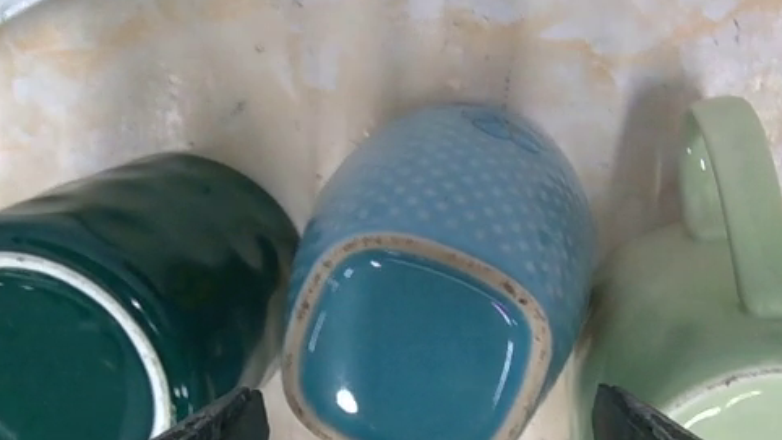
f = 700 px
> In the camera view, does sliding the blue mug at pixel (443, 260) away from the light green mug at pixel (730, 338) mean moving it right or left?
(A) left
(B) right
A
> If a text caption were centered exactly between the light green mug at pixel (730, 338) and the blue mug at pixel (443, 260), on which side of the caption would the light green mug at pixel (730, 338) be: left or right?
(A) right
(B) left
A
> Dragging the dark green mug at pixel (90, 317) to the left in the image: away from the centre or toward the centre?
(A) toward the centre
(B) away from the centre
B
